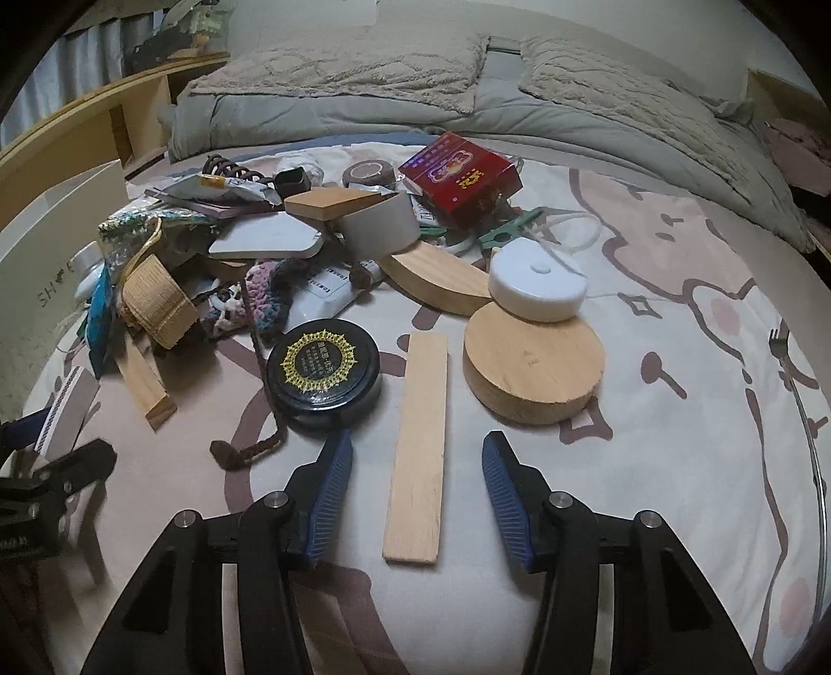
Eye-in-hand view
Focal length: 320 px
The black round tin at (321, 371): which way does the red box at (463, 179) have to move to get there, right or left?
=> Left.
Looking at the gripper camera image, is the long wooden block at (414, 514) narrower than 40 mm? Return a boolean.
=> True
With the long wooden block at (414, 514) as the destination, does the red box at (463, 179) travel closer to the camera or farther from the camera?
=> Closer.
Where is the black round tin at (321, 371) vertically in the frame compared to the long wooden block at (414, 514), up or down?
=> Up.
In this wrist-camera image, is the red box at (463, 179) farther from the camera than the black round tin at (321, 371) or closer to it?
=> Farther.
